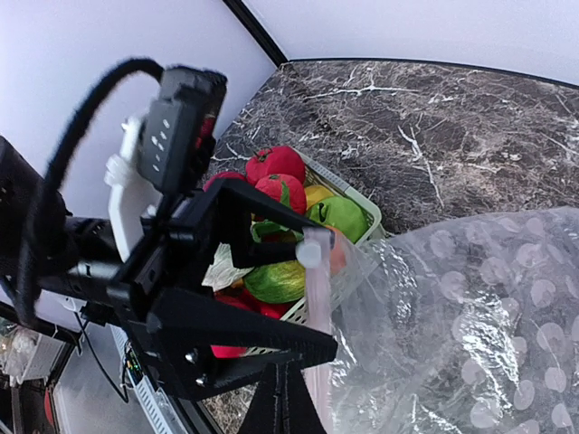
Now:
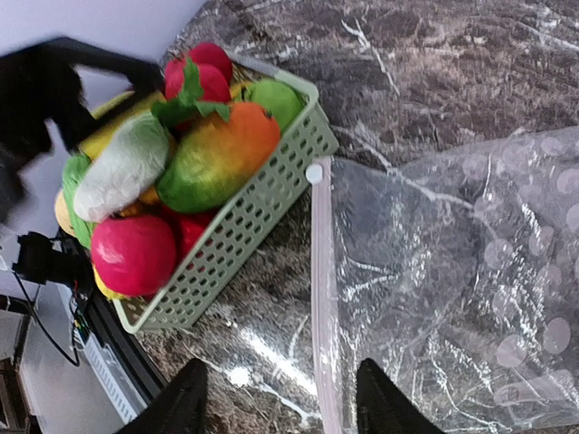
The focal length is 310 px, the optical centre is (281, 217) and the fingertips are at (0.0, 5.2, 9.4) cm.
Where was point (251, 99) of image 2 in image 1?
[327, 215]
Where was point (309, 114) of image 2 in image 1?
[373, 232]
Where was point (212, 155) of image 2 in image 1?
[299, 268]
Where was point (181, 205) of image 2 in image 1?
[266, 297]
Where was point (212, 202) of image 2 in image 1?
[292, 298]
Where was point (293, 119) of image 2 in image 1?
[360, 237]
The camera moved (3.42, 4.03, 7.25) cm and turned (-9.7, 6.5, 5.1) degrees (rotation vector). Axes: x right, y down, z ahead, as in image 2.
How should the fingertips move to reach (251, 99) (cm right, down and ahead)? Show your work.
Match in image 1: (327, 215)
Lens distortion: too large to triangulate
Estimated depth ≈ 25.0 cm
Right of the camera ≈ -2.5 cm
Down from the camera ≈ -10.1 cm
Offset = (right, down, depth) − fingertips = (-2.5, -10.1, 25.0) − (0.0, 5.2, 9.4) = (-2.5, -15.3, 15.6) cm
Between the fingers? no
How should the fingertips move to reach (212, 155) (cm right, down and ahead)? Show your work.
Match in image 1: (299, 268)
Lens distortion: small
Corrected for the turn = (299, 268) rotated by (9.7, -6.5, -5.1) degrees = (266, 215)
Shift in y = 215 − 155 = 60 px
Pixels from centre = 215 − 217 = -2 px
Depth = (focal length × move down − pixels from centre × move ahead) ÷ shift = (310 × 4.03 − (-2) × 7.25) ÷ 60 = (1249.3 − (-14.5)) ÷ 60 = 1263.8 ÷ 60 = 21.1 cm
Right of the camera ≈ -4.8 cm
Down from the camera ≈ -4.3 cm
Offset = (right, down, depth) − fingertips = (-4.8, -4.3, 21.1) − (0.0, 5.2, 9.4) = (-4.8, -9.5, 11.7) cm
Between the fingers? no
